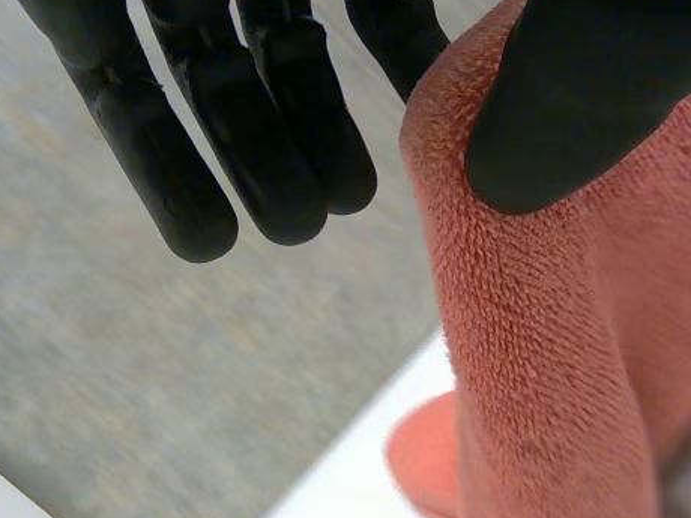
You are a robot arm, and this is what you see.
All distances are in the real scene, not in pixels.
Tell me how far it is between pixel x=65, y=365 and pixel x=257, y=271. Reply in plain English.
Approximately 8.4 inches.
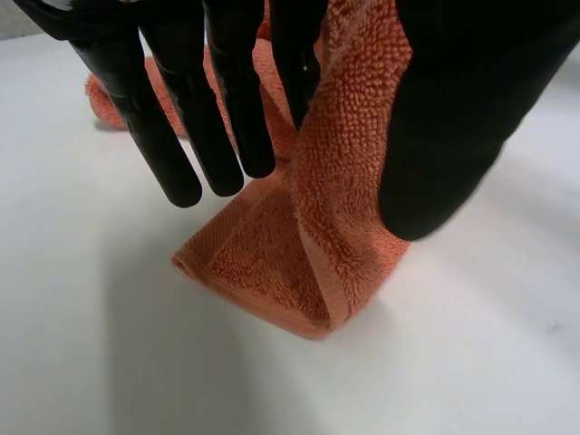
Tell me how far it is between pixel x=459, y=332 and pixel x=489, y=319. Reply in plain English.
Approximately 0.8 inches.
